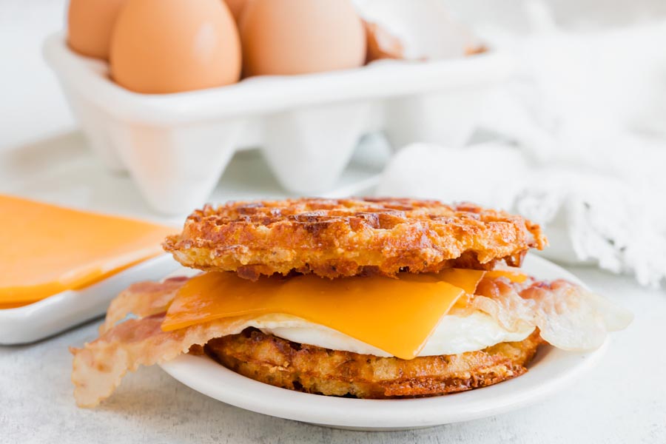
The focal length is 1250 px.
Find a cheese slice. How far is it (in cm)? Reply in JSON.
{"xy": [331, 303], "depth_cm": 32.7}
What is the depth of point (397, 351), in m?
0.32
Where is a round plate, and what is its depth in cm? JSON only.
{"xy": [394, 411], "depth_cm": 30.6}
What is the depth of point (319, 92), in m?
0.49
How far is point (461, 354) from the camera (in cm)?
32.6
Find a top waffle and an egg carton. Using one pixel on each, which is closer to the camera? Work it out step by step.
Top waffle: at (351, 237), depth ~ 32.0 cm
Egg carton: at (269, 118), depth ~ 50.0 cm
Compare the depths: 32.0 < 50.0
Answer: top waffle
